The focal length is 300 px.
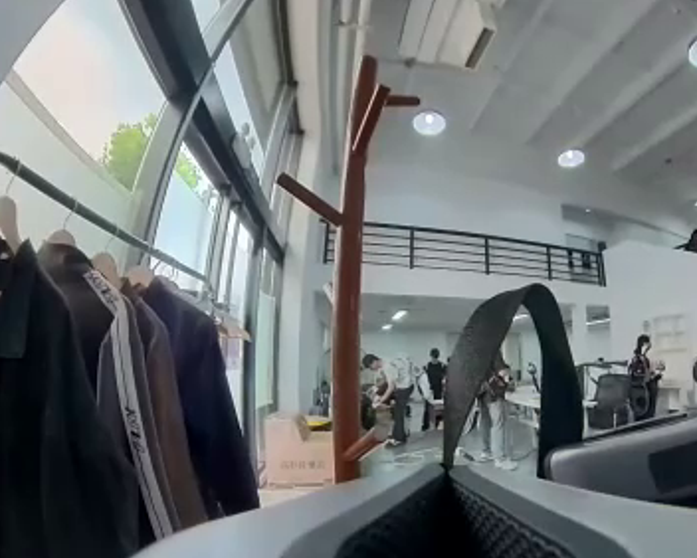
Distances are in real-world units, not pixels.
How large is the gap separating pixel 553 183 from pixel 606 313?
313.4cm

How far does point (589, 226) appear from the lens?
5276mm

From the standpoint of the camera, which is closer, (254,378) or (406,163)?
(254,378)

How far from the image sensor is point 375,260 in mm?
5132

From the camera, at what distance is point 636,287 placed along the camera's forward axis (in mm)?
4126

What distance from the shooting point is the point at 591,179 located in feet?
16.650

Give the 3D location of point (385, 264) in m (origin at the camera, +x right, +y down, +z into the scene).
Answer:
(0.610, -0.259, 5.099)

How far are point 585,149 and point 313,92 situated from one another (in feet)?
16.506

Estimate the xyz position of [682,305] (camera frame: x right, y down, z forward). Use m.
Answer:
(5.590, 0.248, 3.060)

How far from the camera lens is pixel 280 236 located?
3746mm

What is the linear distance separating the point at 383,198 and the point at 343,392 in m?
5.294

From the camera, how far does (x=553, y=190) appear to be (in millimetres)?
5120

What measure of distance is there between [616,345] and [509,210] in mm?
3539

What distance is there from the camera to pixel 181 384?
676 millimetres

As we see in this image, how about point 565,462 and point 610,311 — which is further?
point 610,311

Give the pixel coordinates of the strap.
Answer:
[480,363]

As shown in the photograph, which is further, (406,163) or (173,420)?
(406,163)

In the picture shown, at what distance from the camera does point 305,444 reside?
2551 mm
